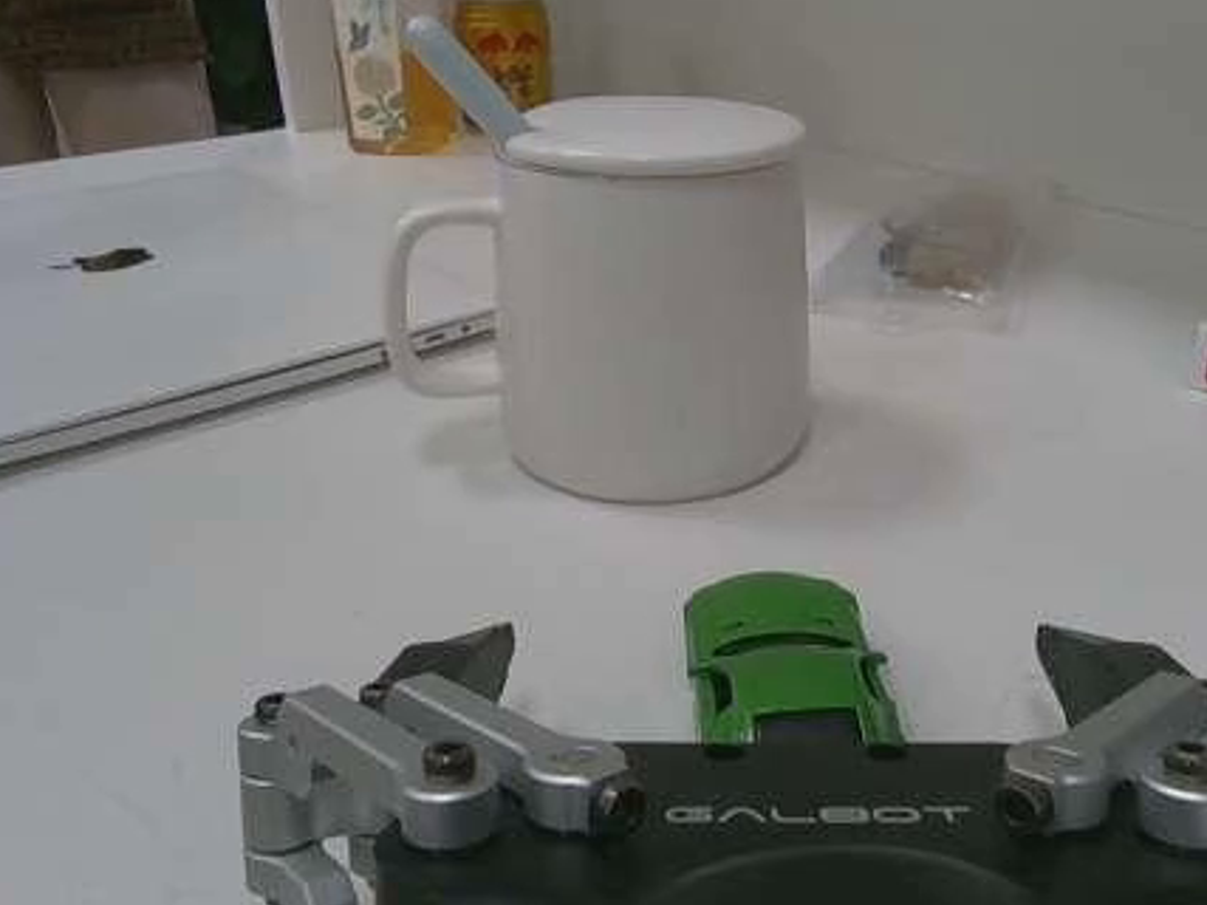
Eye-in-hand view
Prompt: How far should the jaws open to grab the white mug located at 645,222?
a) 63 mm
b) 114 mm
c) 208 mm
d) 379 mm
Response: b)

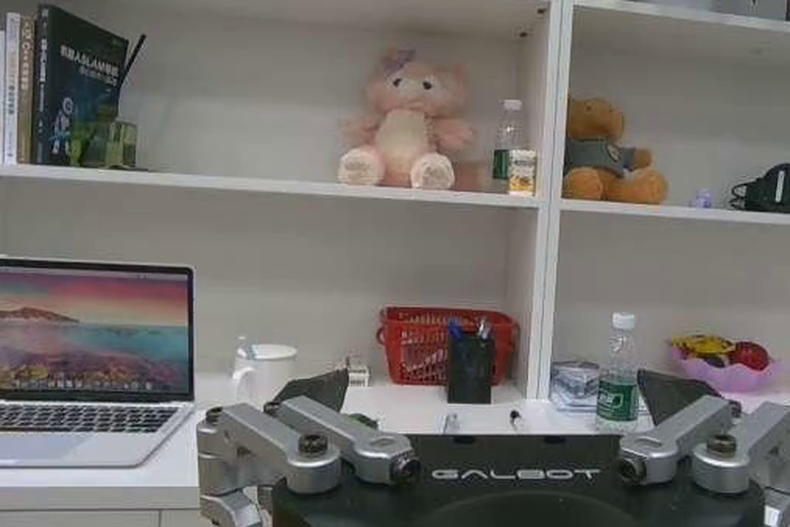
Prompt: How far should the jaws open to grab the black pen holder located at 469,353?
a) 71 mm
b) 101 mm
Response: a)

